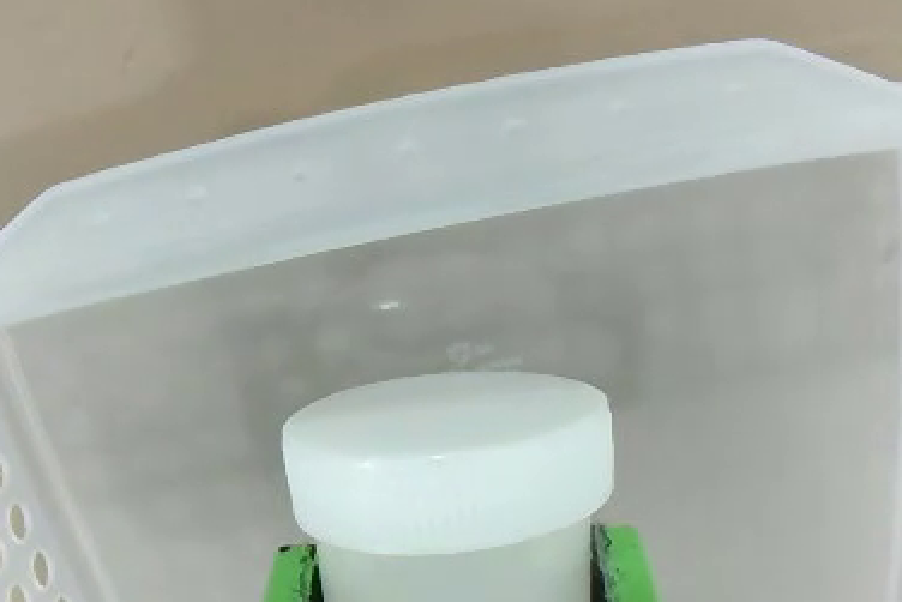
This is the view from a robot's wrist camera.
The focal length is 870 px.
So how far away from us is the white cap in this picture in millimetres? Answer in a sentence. In camera coordinates, the white cap has a depth of 120mm.
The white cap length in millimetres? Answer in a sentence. Physically, the white cap is about 49mm in length.
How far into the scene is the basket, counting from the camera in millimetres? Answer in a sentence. The basket sits 166mm from the camera.
